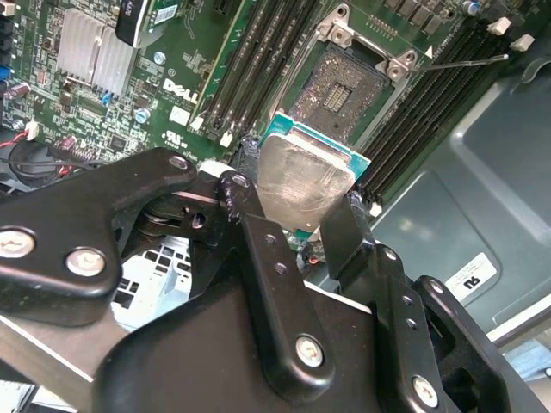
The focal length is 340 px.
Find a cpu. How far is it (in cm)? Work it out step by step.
Position in the image: (302, 171)
Opposite edges: (259, 157), (337, 199)
Size in the image = sqrt((337 - 259)**2 + (199 - 157)**2) = 89 px
Real size ~ 3.9 cm
Distance = focal length * real size / size in the image = 340 * 3.9 / 89 = 14.9 cm
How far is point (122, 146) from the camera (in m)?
0.270
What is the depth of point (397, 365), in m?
0.070
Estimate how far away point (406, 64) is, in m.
0.230
